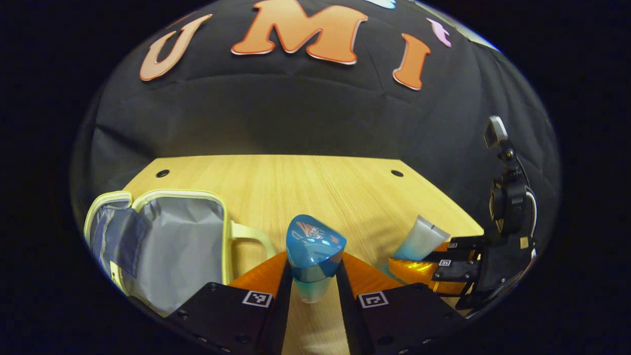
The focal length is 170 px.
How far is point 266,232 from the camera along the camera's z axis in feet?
0.97

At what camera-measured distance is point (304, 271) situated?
0.302 feet

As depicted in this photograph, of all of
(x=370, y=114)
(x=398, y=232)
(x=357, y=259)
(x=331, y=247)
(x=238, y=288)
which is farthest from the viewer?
(x=370, y=114)

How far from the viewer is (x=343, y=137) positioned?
0.61 metres

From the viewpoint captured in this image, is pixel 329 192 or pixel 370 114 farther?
pixel 370 114

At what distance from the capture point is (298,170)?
0.53m

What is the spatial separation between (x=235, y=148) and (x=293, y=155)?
0.22 meters

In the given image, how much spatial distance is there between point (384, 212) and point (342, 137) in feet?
1.19

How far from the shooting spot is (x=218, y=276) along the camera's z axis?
6.97 inches

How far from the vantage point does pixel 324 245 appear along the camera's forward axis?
99 millimetres

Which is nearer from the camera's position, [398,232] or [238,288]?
[238,288]

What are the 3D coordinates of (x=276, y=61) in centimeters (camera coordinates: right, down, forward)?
(-11.9, -39.9, 36.7)

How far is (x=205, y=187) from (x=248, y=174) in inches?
5.58

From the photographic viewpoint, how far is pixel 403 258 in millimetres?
176

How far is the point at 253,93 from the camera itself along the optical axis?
0.43 meters

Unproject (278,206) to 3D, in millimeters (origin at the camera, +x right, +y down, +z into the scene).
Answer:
(-86, 78, 368)

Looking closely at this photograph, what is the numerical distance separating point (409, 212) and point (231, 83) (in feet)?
2.28

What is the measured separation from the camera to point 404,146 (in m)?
0.69

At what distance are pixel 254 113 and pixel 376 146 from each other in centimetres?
51.0

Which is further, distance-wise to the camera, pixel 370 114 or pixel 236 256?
pixel 370 114

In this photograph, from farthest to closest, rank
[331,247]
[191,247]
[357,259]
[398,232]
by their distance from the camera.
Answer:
[398,232]
[191,247]
[357,259]
[331,247]

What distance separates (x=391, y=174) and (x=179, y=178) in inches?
30.14

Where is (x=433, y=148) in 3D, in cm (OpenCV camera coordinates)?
(66.6, -19.2, 73.8)
